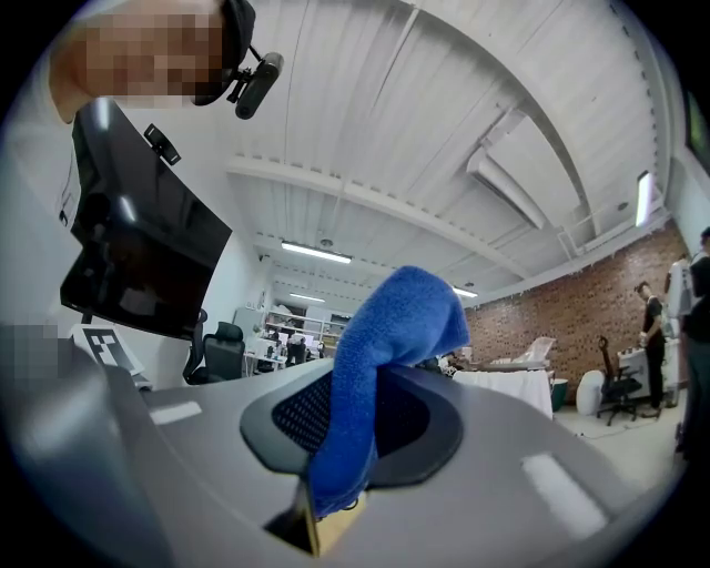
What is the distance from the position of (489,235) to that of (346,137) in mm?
2457

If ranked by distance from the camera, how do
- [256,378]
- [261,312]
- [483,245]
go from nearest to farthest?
[256,378] → [483,245] → [261,312]

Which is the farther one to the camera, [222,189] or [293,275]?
[293,275]

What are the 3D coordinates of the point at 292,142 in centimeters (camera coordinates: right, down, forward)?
(-65.4, -141.3, 137.2)

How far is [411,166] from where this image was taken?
4.974 feet

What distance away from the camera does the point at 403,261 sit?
328.5 centimetres

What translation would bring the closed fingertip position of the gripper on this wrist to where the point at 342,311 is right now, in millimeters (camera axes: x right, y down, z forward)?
(-370, 783, 4372)

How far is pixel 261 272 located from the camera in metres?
3.63

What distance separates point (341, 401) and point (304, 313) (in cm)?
454.1

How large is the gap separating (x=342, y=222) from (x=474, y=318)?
4054 mm

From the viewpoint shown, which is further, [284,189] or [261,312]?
[261,312]

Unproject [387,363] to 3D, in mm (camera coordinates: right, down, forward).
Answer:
(18, 48, 90)

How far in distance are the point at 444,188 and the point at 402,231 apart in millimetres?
934

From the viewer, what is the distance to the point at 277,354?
7.624 ft

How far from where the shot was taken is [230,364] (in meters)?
1.29

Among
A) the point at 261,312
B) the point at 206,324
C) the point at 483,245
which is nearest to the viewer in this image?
the point at 206,324

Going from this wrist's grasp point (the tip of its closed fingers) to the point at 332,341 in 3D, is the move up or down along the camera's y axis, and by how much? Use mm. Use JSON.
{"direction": "down", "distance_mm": 1519}

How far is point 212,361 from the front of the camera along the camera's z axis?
1.12 meters

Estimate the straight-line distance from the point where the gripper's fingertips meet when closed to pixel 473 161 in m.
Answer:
1.85

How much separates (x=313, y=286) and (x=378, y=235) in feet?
7.76

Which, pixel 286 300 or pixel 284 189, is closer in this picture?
pixel 284 189

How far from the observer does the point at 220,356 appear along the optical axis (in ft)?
4.00

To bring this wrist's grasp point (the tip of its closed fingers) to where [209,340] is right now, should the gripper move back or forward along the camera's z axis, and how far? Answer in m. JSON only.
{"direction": "forward", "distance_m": 1.056}

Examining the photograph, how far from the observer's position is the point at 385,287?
0.10m

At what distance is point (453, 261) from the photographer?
2985mm

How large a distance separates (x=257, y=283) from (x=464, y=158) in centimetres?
422.4

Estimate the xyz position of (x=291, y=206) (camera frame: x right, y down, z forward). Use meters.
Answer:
(-0.959, -1.086, 2.272)
